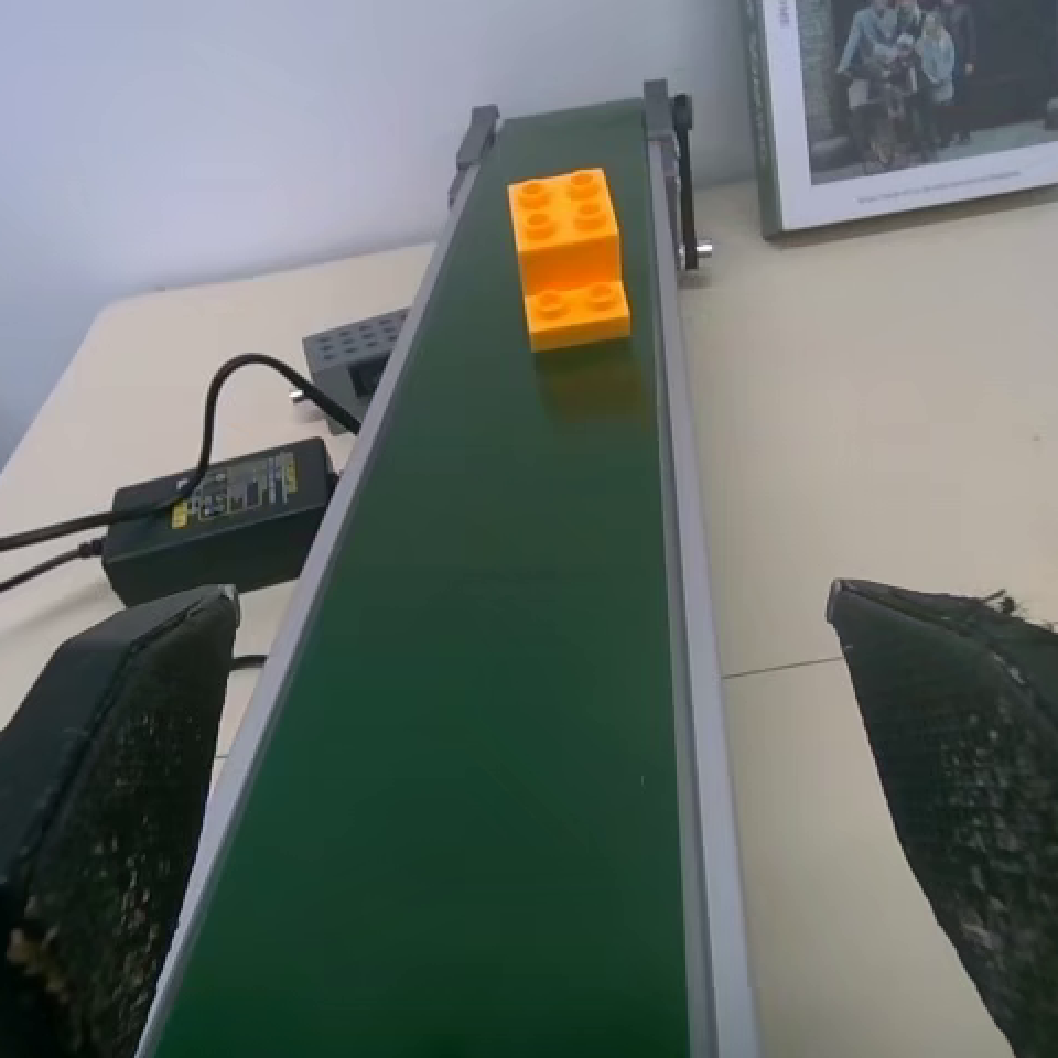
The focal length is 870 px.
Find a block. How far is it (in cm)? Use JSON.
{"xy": [585, 314], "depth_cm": 27.3}
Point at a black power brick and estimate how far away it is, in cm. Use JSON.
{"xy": [247, 527], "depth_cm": 32.5}
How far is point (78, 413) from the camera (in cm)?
48.4
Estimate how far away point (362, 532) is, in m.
0.229
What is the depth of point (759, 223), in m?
0.502
